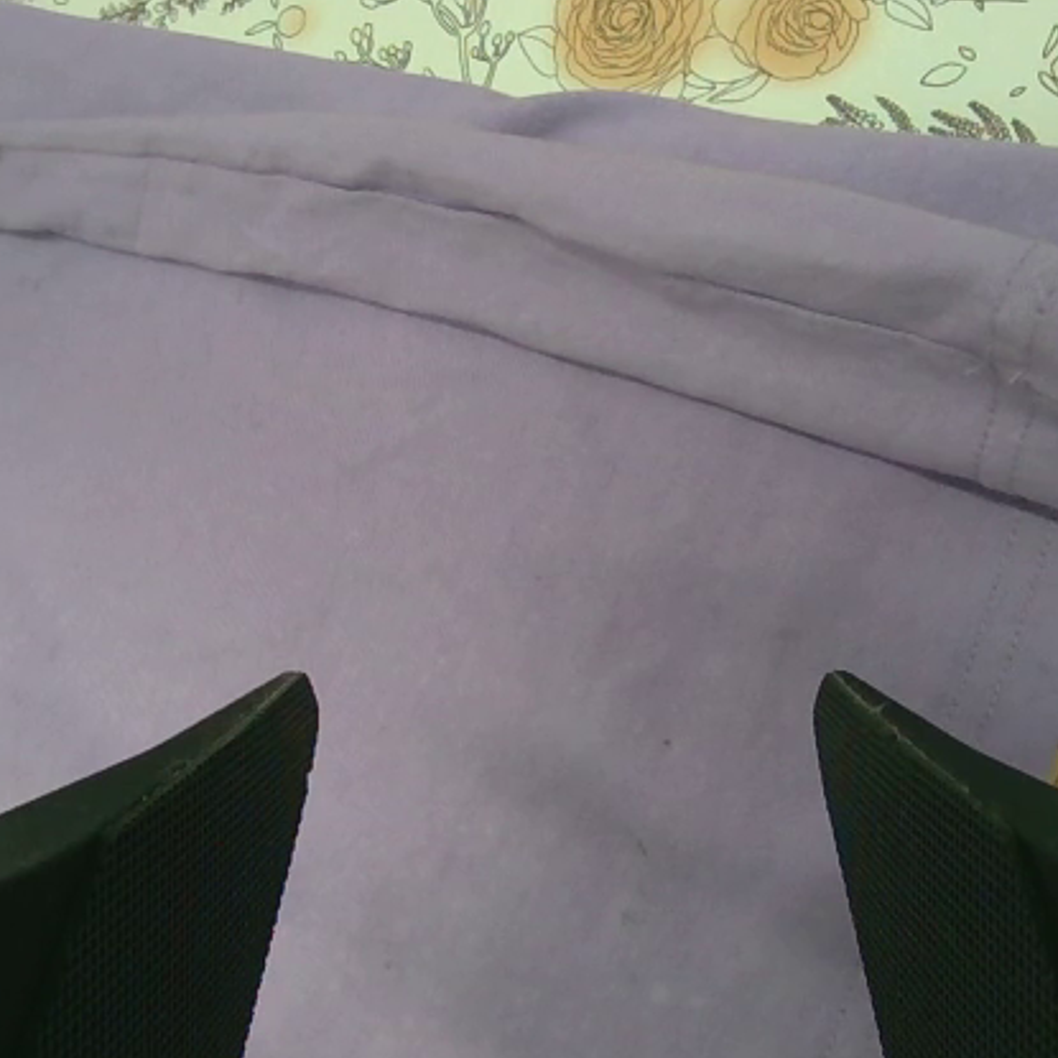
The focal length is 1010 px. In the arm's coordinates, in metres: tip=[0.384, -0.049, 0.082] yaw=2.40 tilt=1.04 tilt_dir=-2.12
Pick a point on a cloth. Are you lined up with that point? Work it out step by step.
Cloth: at (80, 485)
Spot straight below the gripper: (666, 699)
Offset right in the image ≈ -0.162 m
Offset up in the image ≈ 0.058 m
Image right, in the arm's axes = (cos(yaw), sin(yaw)) = (cos(2.40), sin(2.40)) = (-0.737, 0.675)
Image up, in the arm's axes = (-sin(yaw), cos(yaw)) = (-0.675, -0.737)
Move = offset right · image right + offset up · image up = -0.162 · (-0.737, 0.675) + 0.058 · (-0.675, -0.737) = (0.080, -0.152) m
Target = tip + move = (0.384, -0.049) + (0.080, -0.152) = (0.464, -0.201) m
Length of the move = √(0.080² + (-0.152)²) = 0.172 m
Lined up (within 0.02 m)? 0.172 ≥ 0.02, so no
